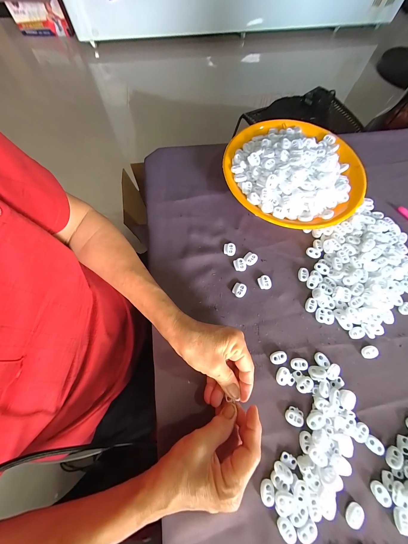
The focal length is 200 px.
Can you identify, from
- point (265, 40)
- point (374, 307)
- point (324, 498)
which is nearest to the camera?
point (324, 498)

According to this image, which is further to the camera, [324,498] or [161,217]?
[161,217]

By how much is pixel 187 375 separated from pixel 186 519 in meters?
0.145

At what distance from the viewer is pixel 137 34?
4.867 ft

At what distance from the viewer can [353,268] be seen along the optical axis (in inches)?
12.61

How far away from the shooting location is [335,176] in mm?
353

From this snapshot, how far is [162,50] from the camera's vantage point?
1565 mm

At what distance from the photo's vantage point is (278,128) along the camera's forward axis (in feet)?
1.318

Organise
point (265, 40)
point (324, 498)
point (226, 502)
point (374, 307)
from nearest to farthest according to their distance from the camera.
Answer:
1. point (226, 502)
2. point (324, 498)
3. point (374, 307)
4. point (265, 40)

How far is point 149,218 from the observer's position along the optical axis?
0.350 meters

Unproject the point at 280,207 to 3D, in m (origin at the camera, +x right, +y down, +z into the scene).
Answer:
(0.121, -0.103, 0.324)

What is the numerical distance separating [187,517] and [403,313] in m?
0.392

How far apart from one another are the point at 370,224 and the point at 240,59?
2.225m

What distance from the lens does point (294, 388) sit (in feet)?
0.880

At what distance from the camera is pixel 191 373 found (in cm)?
27.1

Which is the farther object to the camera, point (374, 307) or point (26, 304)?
point (374, 307)

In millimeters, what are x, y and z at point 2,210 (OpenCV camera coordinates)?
(-159, -49, 161)

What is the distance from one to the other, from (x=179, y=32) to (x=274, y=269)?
6.888 ft

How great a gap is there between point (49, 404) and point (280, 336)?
0.295 meters

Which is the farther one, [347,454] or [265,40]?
[265,40]

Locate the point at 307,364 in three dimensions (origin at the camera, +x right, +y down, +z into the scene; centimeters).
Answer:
(14.1, 12.5, 27.7)

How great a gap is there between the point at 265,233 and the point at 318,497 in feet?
1.122

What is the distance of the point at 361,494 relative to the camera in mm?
234
